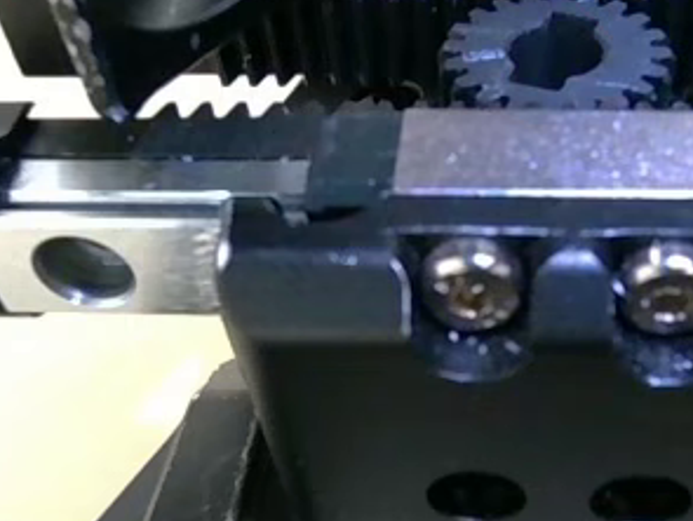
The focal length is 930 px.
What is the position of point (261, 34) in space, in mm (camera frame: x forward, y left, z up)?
(75, 7, 18)

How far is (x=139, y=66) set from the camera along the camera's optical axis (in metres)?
0.066

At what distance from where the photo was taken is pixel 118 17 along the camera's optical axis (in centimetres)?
6.3

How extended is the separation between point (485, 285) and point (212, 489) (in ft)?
0.088

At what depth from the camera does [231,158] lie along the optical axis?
0.211ft

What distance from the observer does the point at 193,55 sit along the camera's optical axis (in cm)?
6.9

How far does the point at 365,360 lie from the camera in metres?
0.055

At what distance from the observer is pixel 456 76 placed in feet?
0.209

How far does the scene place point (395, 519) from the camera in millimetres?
63

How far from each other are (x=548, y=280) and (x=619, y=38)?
0.022m

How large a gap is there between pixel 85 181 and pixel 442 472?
0.031 metres

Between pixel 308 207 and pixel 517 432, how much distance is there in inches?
0.76

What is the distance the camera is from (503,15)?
6.6cm

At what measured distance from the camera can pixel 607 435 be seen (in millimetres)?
56

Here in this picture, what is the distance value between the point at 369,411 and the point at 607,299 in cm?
1.6

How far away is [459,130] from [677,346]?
1.9 centimetres

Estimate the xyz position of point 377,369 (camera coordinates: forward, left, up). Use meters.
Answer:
(0.056, -0.002, -0.007)

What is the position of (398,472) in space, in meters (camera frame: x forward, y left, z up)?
(0.060, -0.003, -0.014)
